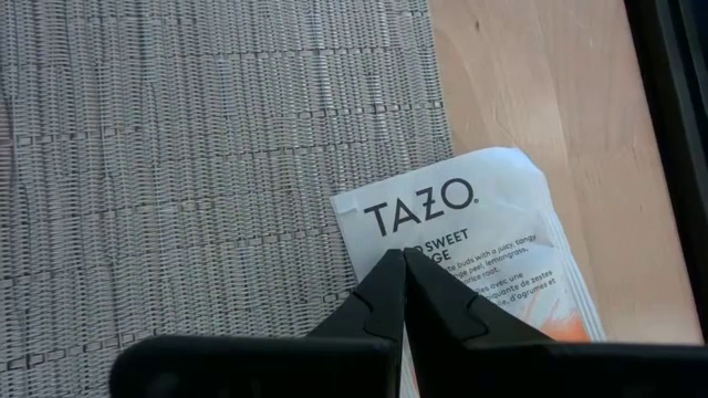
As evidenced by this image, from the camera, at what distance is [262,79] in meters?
0.104

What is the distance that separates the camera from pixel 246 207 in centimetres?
9.8

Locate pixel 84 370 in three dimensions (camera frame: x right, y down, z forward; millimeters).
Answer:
(-65, 40, 85)

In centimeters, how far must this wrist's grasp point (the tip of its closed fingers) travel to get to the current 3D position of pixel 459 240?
2.3

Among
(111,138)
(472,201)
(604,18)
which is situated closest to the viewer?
(111,138)

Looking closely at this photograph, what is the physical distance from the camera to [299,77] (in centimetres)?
10.6

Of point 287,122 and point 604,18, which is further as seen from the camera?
point 604,18

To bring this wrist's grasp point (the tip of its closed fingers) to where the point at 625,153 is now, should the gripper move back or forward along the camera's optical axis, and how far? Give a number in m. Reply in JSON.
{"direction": "forward", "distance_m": 0.025}

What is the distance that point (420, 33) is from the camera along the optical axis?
0.387 feet

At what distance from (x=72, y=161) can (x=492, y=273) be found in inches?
4.76

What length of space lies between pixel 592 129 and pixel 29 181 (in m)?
0.175

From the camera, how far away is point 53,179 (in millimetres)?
88

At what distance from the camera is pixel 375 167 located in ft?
0.348

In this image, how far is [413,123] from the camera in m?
0.111

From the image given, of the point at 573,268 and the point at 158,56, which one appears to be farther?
the point at 573,268

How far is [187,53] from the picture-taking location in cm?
9.9

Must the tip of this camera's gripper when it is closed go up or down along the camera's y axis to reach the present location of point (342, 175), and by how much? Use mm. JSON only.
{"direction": "up", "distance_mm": 27}

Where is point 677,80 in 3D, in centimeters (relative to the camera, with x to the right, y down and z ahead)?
(12.8, -4.9, 14.1)

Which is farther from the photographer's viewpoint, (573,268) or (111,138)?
(573,268)

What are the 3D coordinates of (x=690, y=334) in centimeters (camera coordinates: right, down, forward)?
(12.5, 4.9, 13.3)

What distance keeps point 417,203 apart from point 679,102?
12.2 cm

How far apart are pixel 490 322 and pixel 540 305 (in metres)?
0.064

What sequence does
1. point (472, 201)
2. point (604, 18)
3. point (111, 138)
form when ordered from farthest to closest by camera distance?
point (604, 18)
point (472, 201)
point (111, 138)

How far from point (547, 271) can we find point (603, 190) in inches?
1.57

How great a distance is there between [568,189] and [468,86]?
50 millimetres

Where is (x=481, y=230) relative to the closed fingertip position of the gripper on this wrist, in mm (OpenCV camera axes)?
(29, -10, 3)

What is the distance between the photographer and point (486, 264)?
0.368ft
